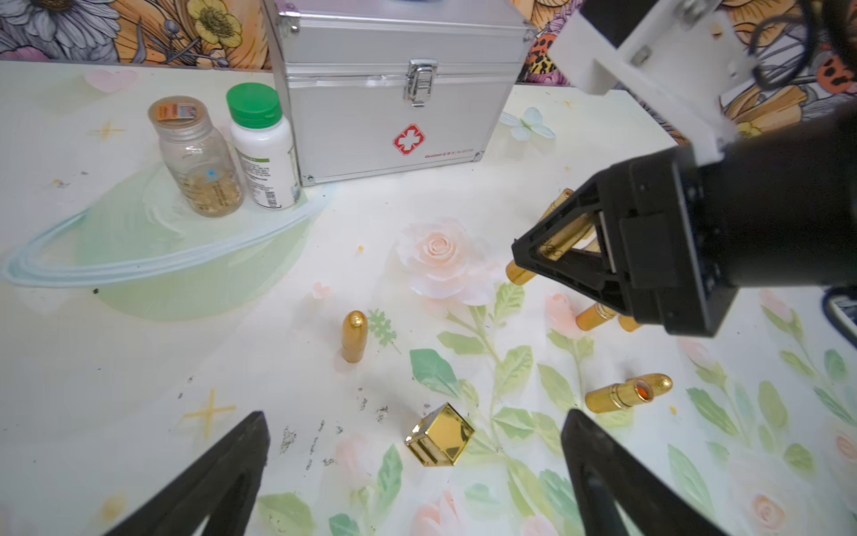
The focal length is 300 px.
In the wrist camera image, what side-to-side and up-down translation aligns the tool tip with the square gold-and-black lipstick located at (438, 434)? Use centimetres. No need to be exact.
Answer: Just 1 cm right and 8 cm down.
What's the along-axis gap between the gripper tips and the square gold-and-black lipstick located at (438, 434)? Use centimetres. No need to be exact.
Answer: 5 cm forward.
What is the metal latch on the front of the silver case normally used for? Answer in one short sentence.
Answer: It is used to keep the lid of the case closed.
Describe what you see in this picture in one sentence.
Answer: A table with a floral-patterned cover holds a silver case, two bottles and several shiny gold items, with black gripper parts in the foreground and another black gripper reaching in from the right.
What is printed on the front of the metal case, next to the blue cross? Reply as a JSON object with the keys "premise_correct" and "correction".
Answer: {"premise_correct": false, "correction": "The cross emblem on the front of the metal case is red and white, not blue."}
